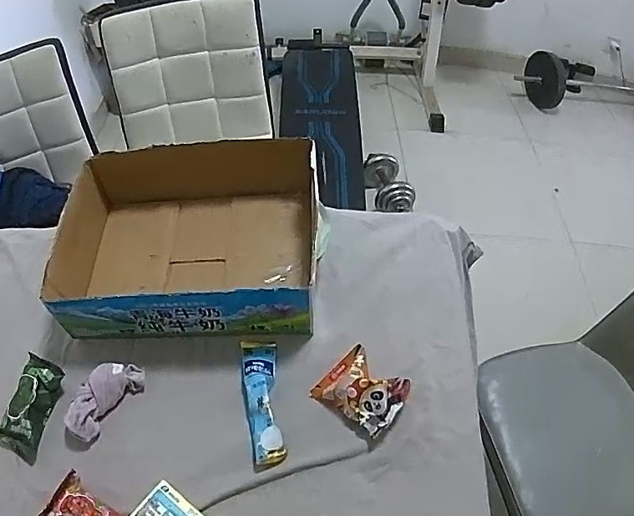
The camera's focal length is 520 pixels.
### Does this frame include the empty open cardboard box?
yes

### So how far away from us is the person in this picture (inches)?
no person visible

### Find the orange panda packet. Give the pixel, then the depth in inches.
[362, 388], 21.0 inches

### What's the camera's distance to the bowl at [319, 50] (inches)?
no bowl in view

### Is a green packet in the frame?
yes

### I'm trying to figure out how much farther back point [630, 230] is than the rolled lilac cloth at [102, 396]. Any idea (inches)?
45.8 inches

